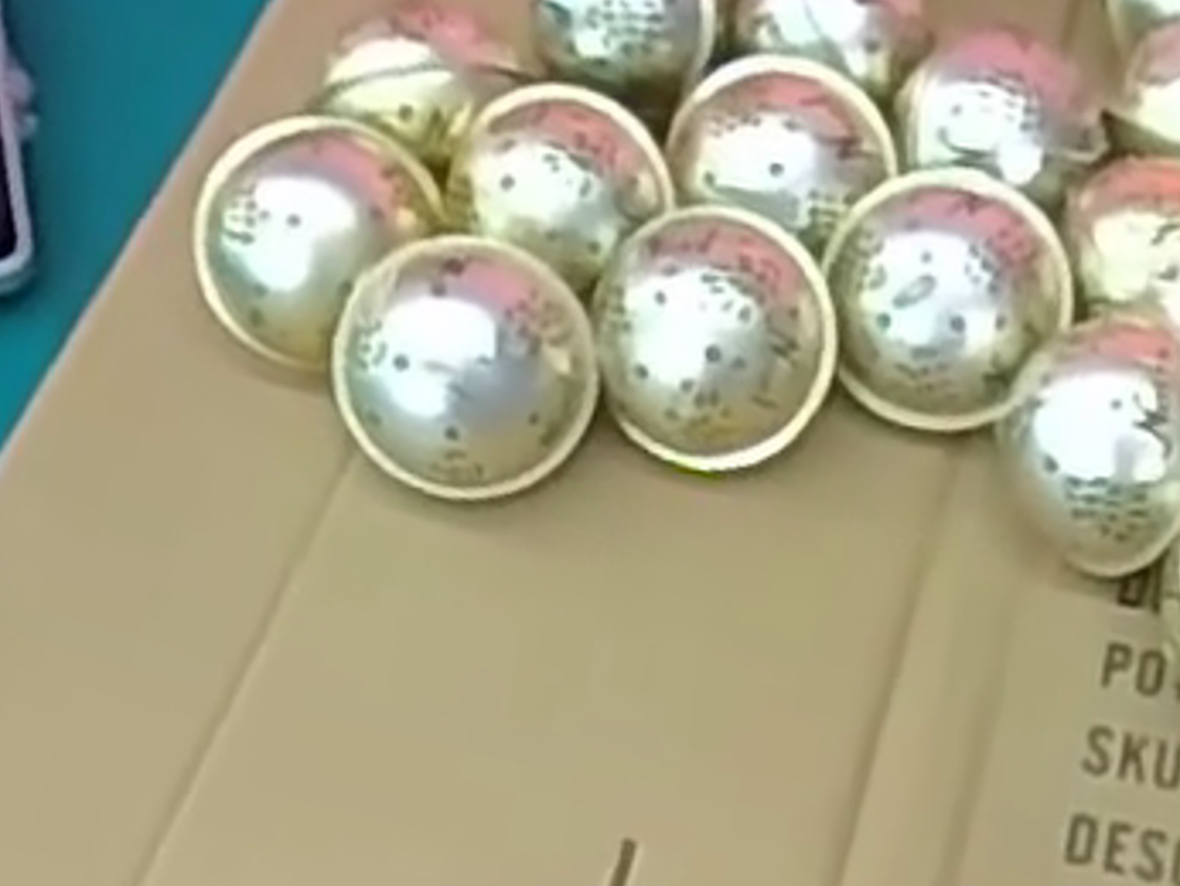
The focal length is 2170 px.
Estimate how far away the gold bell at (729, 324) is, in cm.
52.7
